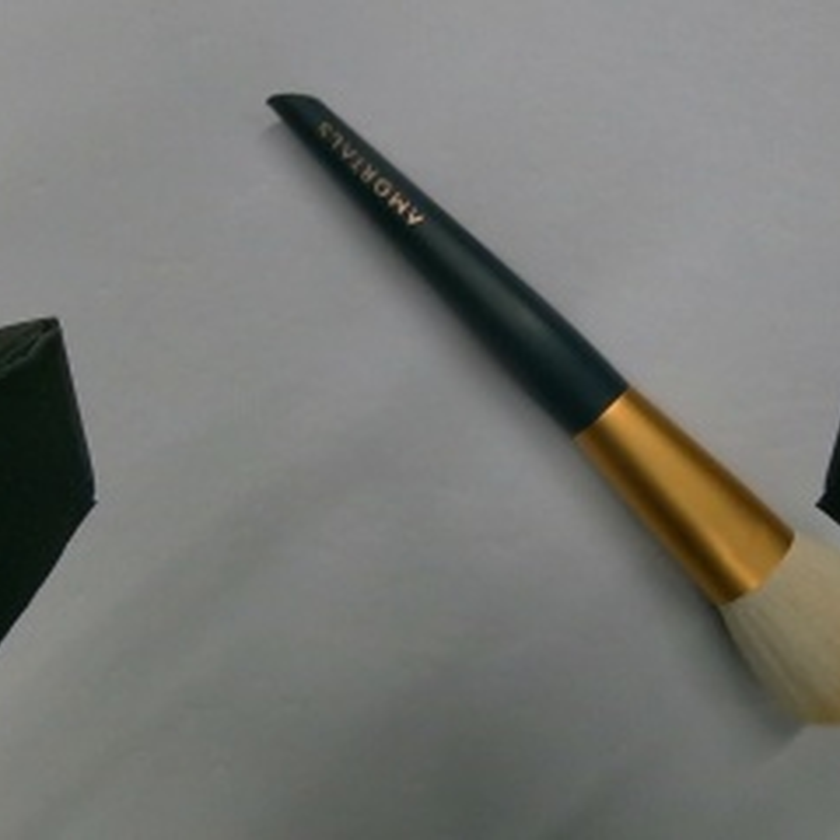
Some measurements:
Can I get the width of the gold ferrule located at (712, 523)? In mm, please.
My estimate is 18 millimeters.
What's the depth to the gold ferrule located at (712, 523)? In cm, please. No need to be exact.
15 centimeters or so.
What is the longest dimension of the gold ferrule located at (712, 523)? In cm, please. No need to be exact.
It's about 5 centimeters long.
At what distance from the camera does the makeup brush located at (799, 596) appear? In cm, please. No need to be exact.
The camera is 15 centimeters from the makeup brush located at (799, 596).
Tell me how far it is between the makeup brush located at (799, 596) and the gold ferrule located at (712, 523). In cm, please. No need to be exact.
roughly 2 centimeters
